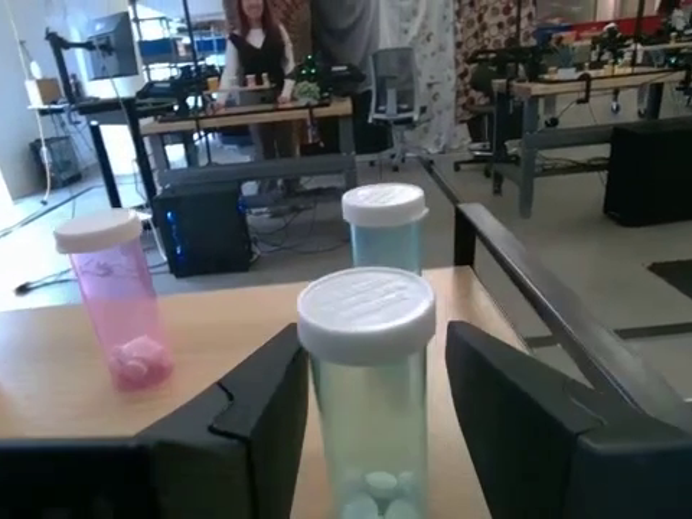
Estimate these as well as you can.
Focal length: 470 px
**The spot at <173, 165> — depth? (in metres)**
It's 3.177 metres away.

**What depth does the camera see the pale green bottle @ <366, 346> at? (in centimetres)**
Roughly 8.5 centimetres from the viewpoint.

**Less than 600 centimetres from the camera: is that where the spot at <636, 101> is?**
Yep

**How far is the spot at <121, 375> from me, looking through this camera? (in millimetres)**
That's 173 millimetres.

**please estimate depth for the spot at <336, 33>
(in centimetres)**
It's roughly 385.8 centimetres from the lens.

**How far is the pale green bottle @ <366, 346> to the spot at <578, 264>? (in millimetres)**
The distance is about 2611 millimetres.

